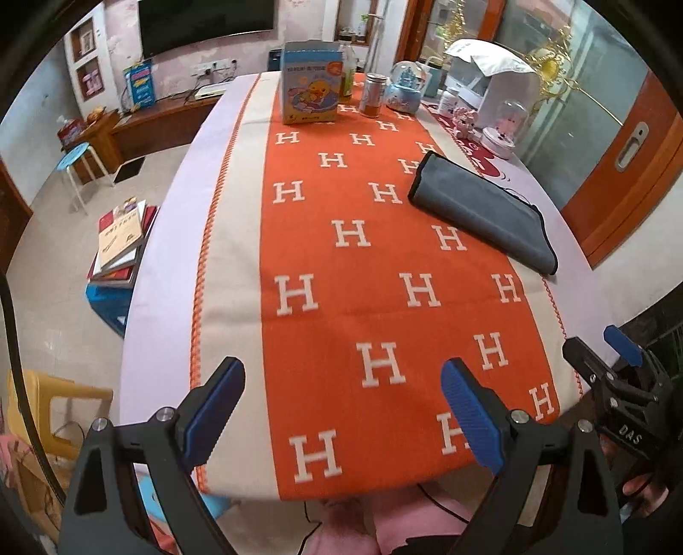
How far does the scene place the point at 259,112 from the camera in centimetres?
50.9

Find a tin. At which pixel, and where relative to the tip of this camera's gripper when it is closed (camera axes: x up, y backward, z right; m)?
(372,96), offset (0.482, -0.357, 0.074)

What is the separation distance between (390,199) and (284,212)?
0.538 ft

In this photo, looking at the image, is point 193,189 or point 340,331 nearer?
point 340,331

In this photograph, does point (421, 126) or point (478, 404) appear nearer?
point (478, 404)

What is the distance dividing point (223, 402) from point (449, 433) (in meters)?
0.241

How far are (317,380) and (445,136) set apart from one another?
635 millimetres

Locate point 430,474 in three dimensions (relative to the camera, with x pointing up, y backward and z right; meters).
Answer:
(-0.190, -0.210, 0.093)

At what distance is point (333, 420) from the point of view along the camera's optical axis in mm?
231

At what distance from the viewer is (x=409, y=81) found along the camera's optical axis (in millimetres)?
518

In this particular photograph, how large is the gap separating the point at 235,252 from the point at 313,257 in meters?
0.100

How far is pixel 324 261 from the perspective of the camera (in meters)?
0.317

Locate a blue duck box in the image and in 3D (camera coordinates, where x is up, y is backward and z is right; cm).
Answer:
(310, 90), at (40.5, -41.9, -6.1)

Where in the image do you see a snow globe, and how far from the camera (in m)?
(406, 92), 0.531 m

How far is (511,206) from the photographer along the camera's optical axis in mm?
424

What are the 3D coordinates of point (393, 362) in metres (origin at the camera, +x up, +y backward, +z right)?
(-0.077, -0.265, 0.056)

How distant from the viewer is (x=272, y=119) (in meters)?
0.491

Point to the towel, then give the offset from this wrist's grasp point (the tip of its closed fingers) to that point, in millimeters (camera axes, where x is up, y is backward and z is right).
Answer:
[483,214], offset (161, -252, 240)

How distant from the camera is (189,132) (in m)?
1.530

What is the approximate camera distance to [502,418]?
0.069m
